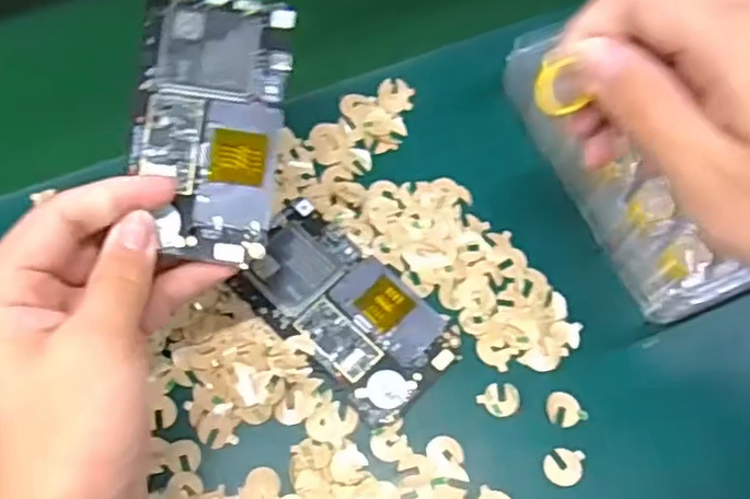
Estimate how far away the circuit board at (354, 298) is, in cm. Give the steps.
Edges: (269, 230), (426, 384)
True size ≈ 11.7 cm
Size in pixels = √((426 - 269)² + (384 - 230)²) = 220 px
Focal length ≈ 710 px
Depth = focal length · true size / size in pixels = 710 · 11.7 / 220 = 37.8 cm
